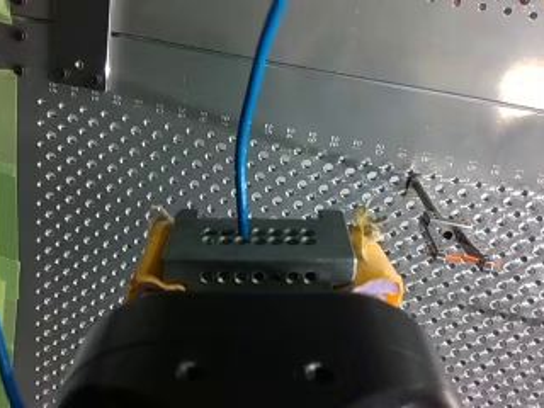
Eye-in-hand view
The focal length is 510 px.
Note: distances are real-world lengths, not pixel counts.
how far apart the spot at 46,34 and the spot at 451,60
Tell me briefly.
Roughly 36.6 cm in a straight line.
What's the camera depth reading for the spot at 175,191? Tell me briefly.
About 51.1 cm.
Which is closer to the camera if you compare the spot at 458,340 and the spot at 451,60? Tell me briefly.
The spot at 451,60, it seems.
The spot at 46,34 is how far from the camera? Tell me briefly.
47.9 cm or so.
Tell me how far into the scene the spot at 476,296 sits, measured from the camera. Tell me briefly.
Somewhere near 50.8 cm.
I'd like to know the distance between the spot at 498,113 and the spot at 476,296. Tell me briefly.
The distance is about 17.9 cm.
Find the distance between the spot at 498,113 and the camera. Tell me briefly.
It's about 45.4 cm away.
